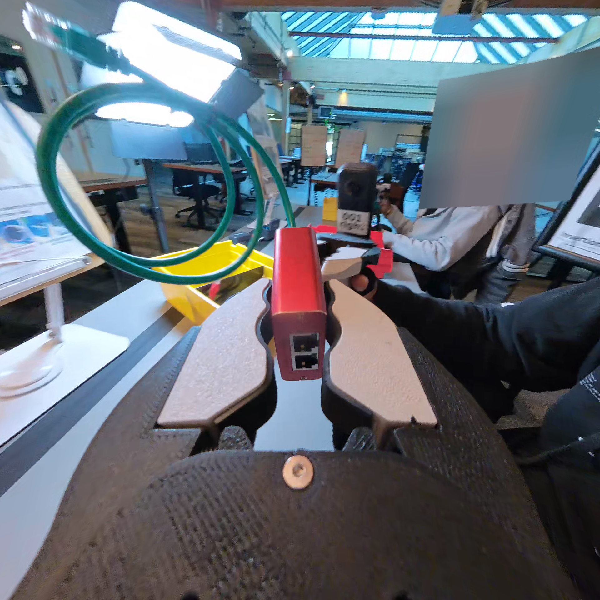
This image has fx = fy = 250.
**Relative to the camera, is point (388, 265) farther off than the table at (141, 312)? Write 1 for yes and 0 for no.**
1

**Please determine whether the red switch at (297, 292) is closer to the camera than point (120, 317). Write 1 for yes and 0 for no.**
1

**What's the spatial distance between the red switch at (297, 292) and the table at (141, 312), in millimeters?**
551 millimeters

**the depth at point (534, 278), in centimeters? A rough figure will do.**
277 centimeters

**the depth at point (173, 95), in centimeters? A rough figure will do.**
11 centimeters

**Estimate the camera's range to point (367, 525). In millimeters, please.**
43 millimeters

